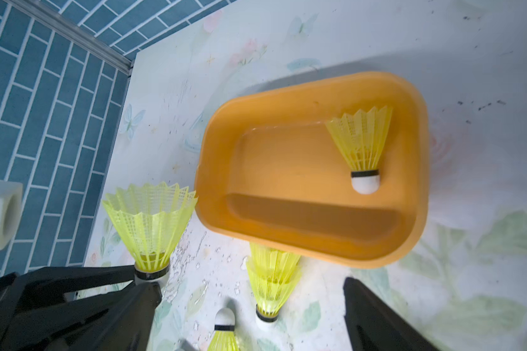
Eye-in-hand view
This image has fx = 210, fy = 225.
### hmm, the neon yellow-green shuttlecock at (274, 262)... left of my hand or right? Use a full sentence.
In this image, the neon yellow-green shuttlecock at (274, 262) sits on the gripper's right.

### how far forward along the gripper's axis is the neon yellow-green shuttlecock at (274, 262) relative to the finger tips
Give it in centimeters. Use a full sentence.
Projected onto the approach axis, the distance from the fingertips to the neon yellow-green shuttlecock at (274, 262) comes to 9.7 centimeters.

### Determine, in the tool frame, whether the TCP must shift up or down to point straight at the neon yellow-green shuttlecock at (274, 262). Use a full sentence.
To aim directly at the neon yellow-green shuttlecock at (274, 262), the end effector must shift, in its own frame, down.

